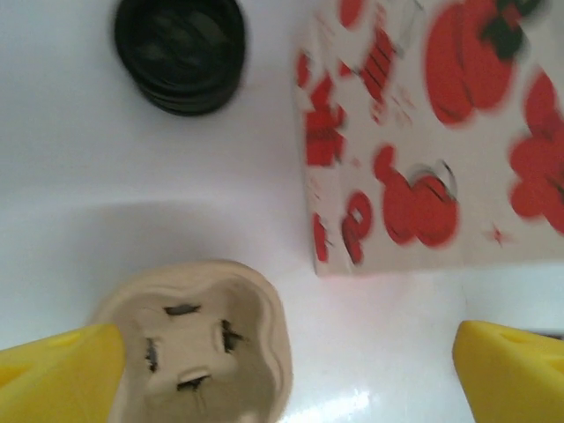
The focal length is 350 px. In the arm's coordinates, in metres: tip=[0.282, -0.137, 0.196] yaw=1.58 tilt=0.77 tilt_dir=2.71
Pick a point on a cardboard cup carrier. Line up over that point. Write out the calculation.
Cardboard cup carrier: pixel (204, 345)
Spot straight below the gripper: (204, 313)
Gap right in the image ~ 0.001 m
Gap up in the image ~ -0.019 m
Image right, in the arm's axes = (cos(yaw), sin(yaw)) = (cos(1.58), sin(1.58)) = (-0.009, 1.000)
Image up, in the arm's axes = (-sin(yaw), cos(yaw)) = (-1.000, -0.009)
Move = gap right * image right + gap up * image up = 0.001 * (-0.009, 1.000) + (-0.019) * (-1.000, -0.009) = (0.019, 0.001) m
Target = tip + move = (0.282, -0.137) + (0.019, 0.001) = (0.301, -0.136) m
Length of the move = sqrt(0.019**2 + 0.001**2) = 0.019 m
Lined up to begin with (within 0.02 m)? 0.019 < 0.02, so yes
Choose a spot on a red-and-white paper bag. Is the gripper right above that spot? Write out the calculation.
Red-and-white paper bag: pixel (423, 150)
Spot straight below the gripper: (204, 313)
Gap right in the image ~ 0.087 m
Gap up in the image ~ 0.081 m
Image right, in the arm's axes = (cos(yaw), sin(yaw)) = (cos(1.58), sin(1.58)) = (-0.009, 1.000)
Image up, in the arm's axes = (-sin(yaw), cos(yaw)) = (-1.000, -0.009)
Move = gap right * image right + gap up * image up = 0.087 * (-0.009, 1.000) + 0.081 * (-1.000, -0.009) = (-0.082, 0.086) m
Target = tip + move = (0.282, -0.137) + (-0.082, 0.086) = (0.200, -0.051) m
Length of the move = sqrt((-0.082)**2 + 0.086**2) = 0.119 m
Lined up (within 0.02 m)? 0.119 >= 0.02, so no
